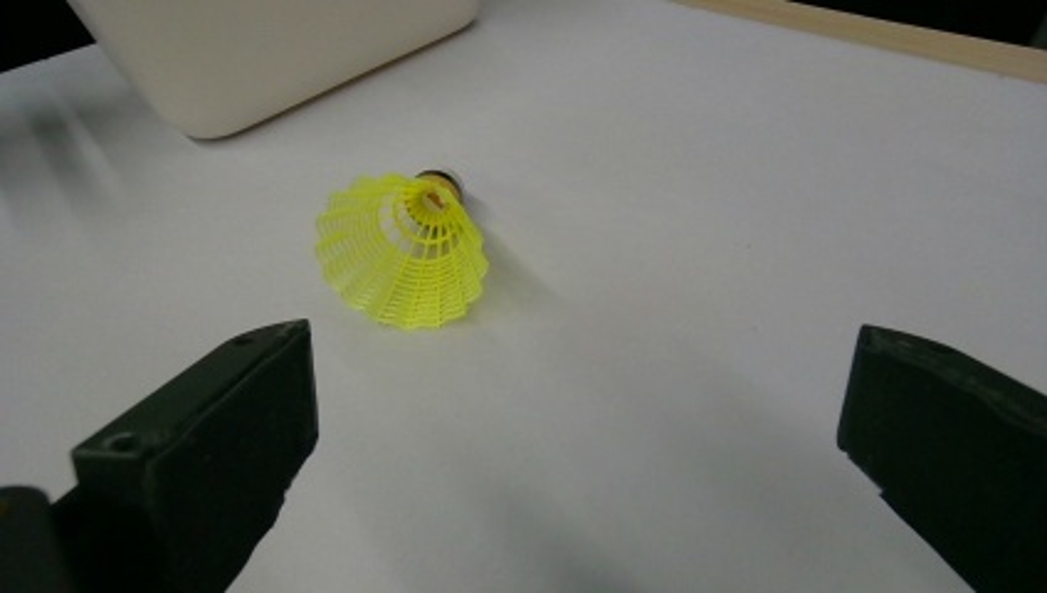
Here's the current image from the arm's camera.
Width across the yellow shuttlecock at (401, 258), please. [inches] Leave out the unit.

2.4

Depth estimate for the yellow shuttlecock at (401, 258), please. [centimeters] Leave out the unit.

23.2

